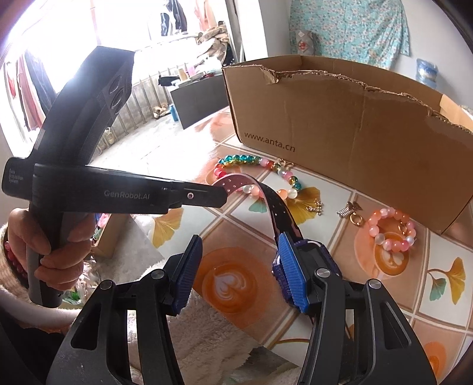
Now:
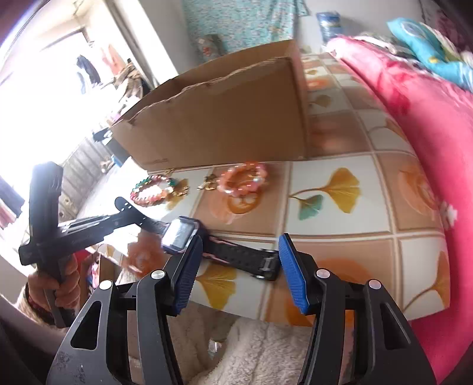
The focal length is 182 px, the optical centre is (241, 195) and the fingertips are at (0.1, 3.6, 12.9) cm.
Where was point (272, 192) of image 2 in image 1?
[415, 261]
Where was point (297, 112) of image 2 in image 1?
[469, 196]
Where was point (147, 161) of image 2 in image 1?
[256, 135]
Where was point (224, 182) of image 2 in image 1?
[375, 224]
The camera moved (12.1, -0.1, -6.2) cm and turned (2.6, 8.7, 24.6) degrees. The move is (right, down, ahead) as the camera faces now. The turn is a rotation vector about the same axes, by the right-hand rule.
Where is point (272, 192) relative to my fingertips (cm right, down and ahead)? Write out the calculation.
In image 1: (415, 261)
Lens distortion: too large to triangulate
Depth ≈ 18.0 cm
Right of the camera = (x − centre x) × depth ÷ focal length = (272 − 241) × 18.0 ÷ 182 = 3.1 cm
Down from the camera = (y − centre y) × depth ÷ focal length = (192 − 195) × 18.0 ÷ 182 = -0.3 cm
Offset = (right, down, depth) − fingertips = (3.1, -0.3, 18.0) − (0.1, 3.6, 12.9) = (3.0, -3.9, 5.1) cm
Between the fingers? no
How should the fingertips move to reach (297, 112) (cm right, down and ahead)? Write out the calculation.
In image 1: (469, 196)
Lens distortion: too large to triangulate
Depth ≈ 14.7 cm
Right of the camera ≈ 5.0 cm
Down from the camera ≈ -7.4 cm
Offset = (right, down, depth) − fingertips = (5.0, -7.4, 14.7) − (0.1, 3.6, 12.9) = (4.9, -11.0, 1.8) cm
Between the fingers? no
